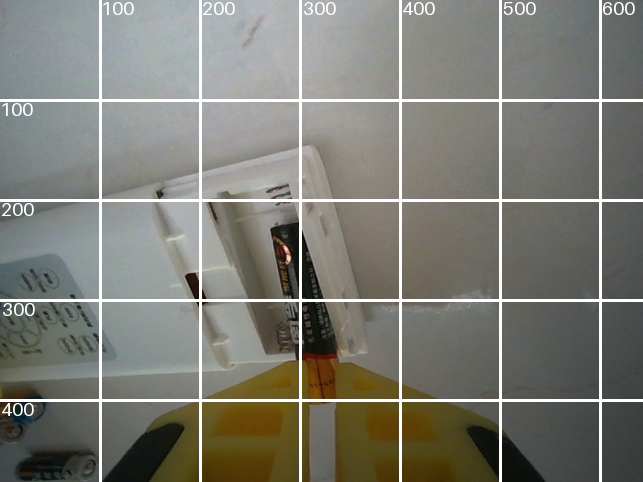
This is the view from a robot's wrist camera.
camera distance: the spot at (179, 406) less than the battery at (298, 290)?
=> no
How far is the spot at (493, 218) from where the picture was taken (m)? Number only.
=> 0.089
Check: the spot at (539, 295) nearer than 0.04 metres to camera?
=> no
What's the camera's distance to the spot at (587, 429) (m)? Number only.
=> 0.106
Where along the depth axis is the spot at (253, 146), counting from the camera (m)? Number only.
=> 0.095
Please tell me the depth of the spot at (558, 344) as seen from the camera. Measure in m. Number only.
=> 0.098
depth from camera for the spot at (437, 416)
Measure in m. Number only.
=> 0.067
